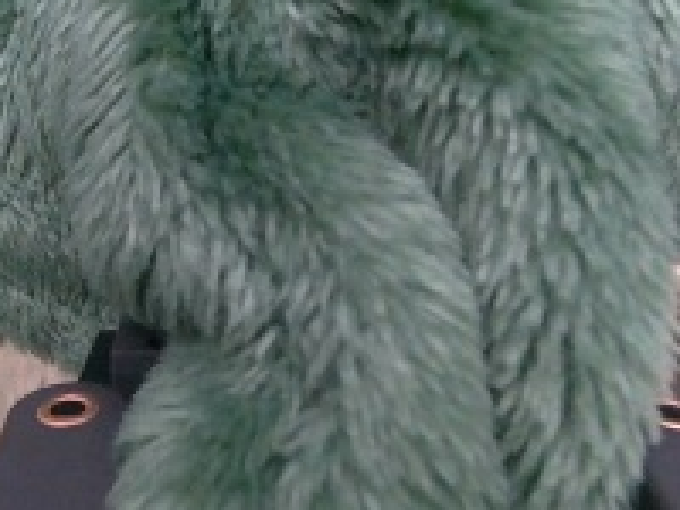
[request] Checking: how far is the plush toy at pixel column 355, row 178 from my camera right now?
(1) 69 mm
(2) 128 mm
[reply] 1
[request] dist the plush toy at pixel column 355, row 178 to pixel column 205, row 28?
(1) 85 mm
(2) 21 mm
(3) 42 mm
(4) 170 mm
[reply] 2
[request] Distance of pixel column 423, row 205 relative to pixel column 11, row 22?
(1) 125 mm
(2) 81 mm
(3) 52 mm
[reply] 3
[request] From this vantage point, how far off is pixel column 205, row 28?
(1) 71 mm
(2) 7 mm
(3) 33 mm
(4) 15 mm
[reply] 1
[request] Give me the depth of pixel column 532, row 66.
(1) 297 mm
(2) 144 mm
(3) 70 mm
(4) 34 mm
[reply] 3
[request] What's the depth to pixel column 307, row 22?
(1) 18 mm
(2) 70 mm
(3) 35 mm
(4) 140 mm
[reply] 2
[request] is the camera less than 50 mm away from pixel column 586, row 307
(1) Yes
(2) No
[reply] 2
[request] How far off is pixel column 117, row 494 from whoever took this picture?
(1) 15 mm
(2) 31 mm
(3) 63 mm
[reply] 3
